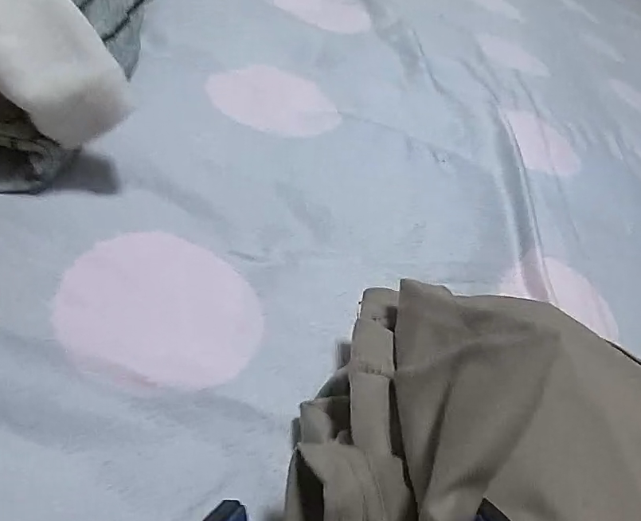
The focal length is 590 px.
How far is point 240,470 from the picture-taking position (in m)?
0.167

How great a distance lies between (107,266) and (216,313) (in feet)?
0.142

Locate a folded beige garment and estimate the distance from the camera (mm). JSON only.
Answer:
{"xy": [514, 429], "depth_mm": 164}

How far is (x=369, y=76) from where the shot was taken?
35.3 centimetres

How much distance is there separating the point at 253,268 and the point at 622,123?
401mm

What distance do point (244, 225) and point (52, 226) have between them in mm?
75

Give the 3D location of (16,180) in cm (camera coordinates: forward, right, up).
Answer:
(21.0, -11.8, 3.6)

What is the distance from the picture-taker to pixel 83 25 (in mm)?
201

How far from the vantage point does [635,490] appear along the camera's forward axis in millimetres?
169

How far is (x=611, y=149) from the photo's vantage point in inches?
16.30

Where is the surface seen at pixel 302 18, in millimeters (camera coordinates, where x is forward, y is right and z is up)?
(390, -14, 169)

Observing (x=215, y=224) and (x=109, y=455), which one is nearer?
(x=109, y=455)

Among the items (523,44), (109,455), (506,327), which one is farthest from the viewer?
(523,44)

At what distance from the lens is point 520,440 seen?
0.538ft

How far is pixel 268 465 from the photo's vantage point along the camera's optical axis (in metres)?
0.171

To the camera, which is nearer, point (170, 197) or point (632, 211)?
point (170, 197)

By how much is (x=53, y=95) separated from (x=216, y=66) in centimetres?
13.4

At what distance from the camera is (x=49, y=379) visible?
16.9 cm
